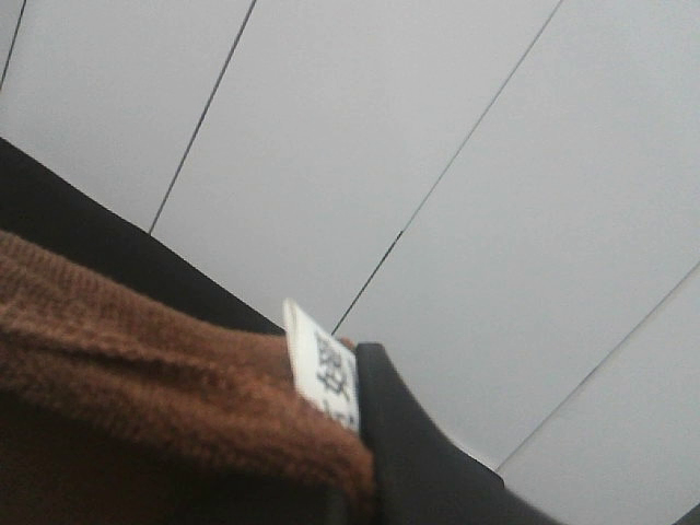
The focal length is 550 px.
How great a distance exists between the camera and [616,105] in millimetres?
601

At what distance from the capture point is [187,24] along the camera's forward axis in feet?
2.297

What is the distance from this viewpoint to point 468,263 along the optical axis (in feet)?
2.314

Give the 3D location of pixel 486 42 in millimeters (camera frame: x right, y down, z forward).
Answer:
(153, -227, 619)

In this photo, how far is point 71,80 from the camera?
0.777 metres

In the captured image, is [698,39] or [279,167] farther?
[279,167]

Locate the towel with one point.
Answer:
(141, 383)

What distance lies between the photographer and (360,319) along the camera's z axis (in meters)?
0.779

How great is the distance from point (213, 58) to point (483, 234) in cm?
41.1

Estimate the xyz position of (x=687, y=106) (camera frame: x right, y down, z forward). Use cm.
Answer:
(36.4, -14.8, 59.8)

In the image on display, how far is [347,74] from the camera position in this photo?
26.15 inches

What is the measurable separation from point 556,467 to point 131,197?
73.4cm

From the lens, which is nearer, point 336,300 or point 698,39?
point 698,39

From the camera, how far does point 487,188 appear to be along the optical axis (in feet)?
2.181

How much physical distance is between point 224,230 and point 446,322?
34.1 cm

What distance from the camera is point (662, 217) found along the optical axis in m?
0.640

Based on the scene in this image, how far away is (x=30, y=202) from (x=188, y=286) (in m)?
0.254
